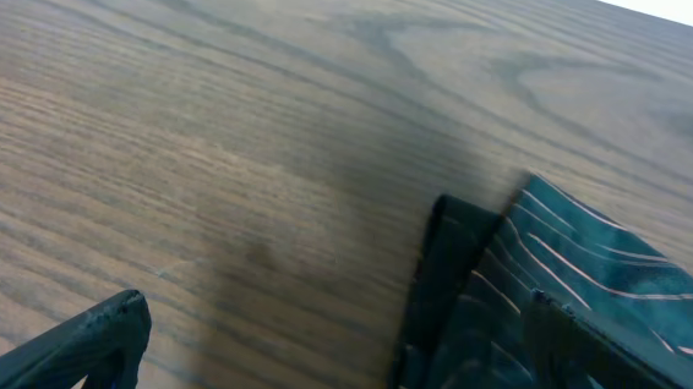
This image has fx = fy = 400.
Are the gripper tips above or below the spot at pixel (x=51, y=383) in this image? above
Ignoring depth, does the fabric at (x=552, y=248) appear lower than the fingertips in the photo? no
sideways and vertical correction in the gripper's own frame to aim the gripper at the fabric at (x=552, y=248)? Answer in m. 0.098 right, then 0.038 down
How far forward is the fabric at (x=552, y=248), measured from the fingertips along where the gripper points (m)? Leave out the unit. 0.074
